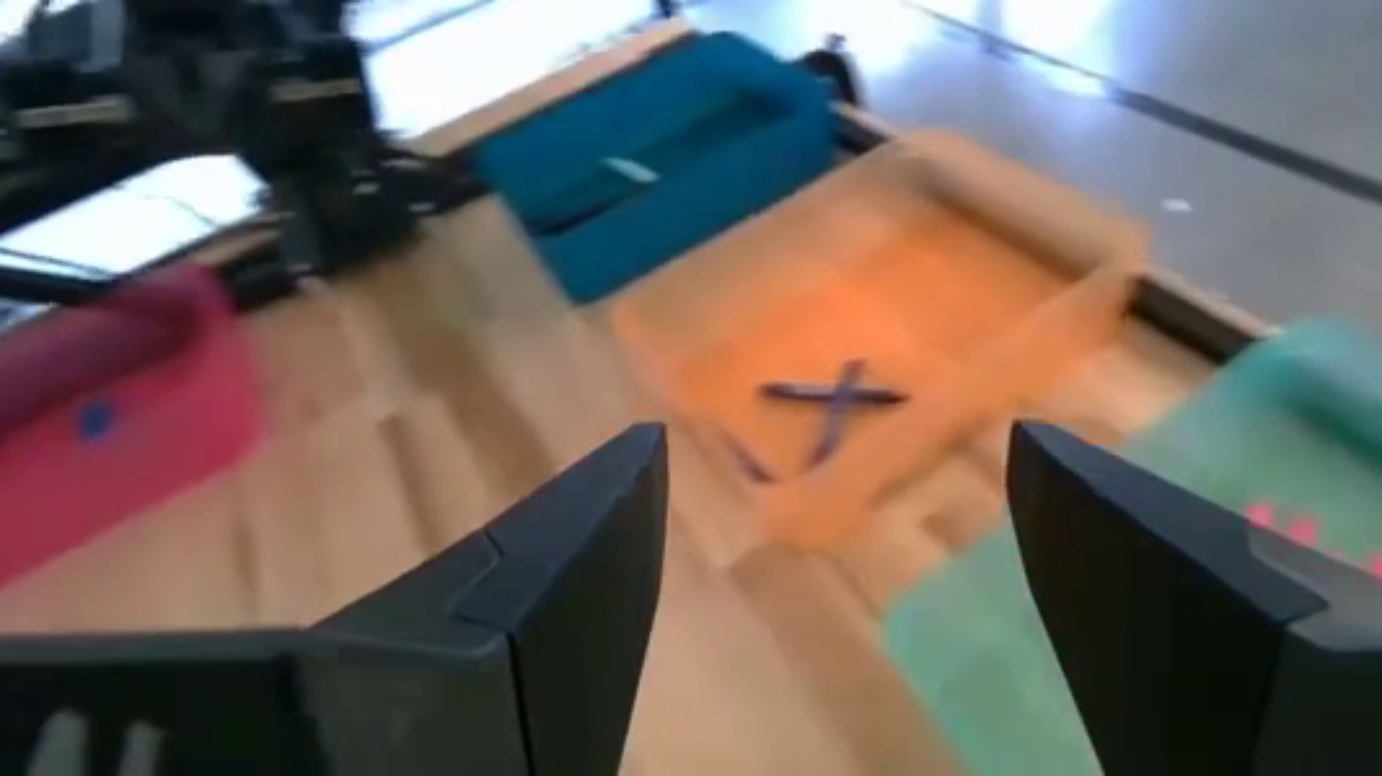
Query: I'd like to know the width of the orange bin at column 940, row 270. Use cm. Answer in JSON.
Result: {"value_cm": 26.2}
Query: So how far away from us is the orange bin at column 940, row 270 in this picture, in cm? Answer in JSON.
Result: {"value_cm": 56.0}
